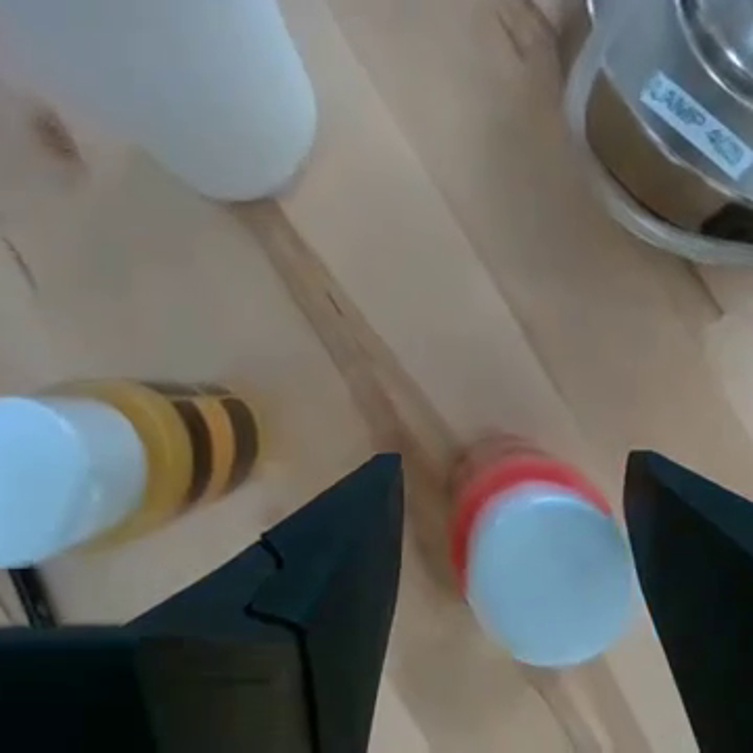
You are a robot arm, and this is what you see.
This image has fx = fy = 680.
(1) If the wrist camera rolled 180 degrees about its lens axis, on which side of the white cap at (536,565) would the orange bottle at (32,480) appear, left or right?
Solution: right
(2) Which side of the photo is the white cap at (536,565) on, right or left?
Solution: right
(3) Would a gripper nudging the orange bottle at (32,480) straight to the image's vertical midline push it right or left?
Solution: right
